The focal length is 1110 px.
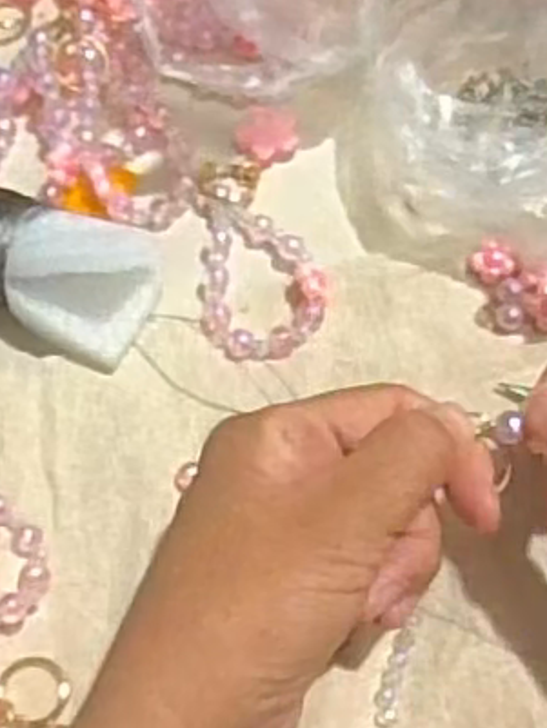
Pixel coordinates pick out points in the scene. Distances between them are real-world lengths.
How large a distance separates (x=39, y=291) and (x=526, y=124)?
7.36 inches

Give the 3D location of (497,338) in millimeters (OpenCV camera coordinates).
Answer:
(77, -9, 380)

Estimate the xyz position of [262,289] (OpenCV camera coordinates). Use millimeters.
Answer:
(-3, -26, 405)

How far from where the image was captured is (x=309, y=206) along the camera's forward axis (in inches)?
16.48

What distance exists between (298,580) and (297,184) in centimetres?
19.6

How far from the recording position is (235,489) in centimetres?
28.8

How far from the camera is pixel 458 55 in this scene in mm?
440

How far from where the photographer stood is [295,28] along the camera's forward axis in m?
0.391

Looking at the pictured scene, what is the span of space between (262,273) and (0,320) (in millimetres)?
92

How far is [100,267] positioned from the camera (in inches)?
15.17

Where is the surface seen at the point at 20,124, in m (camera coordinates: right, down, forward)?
(-0.096, -0.091, 0.452)

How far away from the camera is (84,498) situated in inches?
14.93

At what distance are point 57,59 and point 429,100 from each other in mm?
142

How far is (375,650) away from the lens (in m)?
0.340

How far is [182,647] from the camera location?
26.4 centimetres

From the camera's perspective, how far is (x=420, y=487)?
27.7 centimetres

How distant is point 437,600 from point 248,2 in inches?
8.13

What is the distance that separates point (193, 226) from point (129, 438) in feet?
0.286
